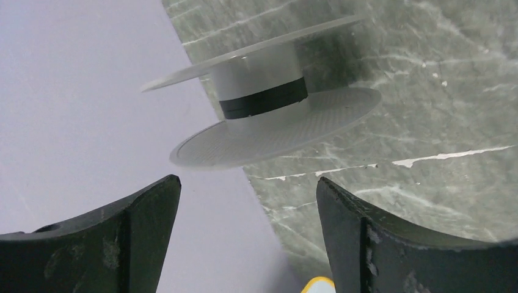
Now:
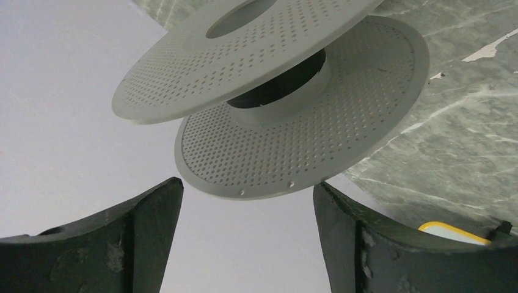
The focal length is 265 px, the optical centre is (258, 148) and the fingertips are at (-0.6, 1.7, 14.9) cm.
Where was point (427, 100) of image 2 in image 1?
[359, 179]
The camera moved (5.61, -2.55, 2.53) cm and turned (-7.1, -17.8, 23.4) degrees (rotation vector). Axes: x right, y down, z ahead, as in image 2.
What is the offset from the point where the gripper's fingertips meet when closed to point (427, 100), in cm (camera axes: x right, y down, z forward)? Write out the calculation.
Same point in image 1: (359, 179)
Lens distortion: small
Without the rotation = (359, 179) rotated by (7.1, 17.8, -23.4) degrees = (466, 79)
Shift in x = 466 - 427 = 39 px
Pixels from centre = 466 - 258 = 208 px
Depth = (focal length × move right - pixels from centre × move ahead) / shift = (265 × 5.61 - 208 × 2.53) / 39 = (1486.65 - 526.24) / 39 = 960.41 / 39 = 24.6 cm
Right of the camera ≈ 15.9 cm
Down from the camera ≈ -4.5 cm
From the fingertips = (right, down, depth) - fingertips = (15.9, -4.5, 24.6) - (-0.6, 1.7, 14.9) = (16.5, -6.2, 9.7) cm
Would closing now pinch that exact spot? no
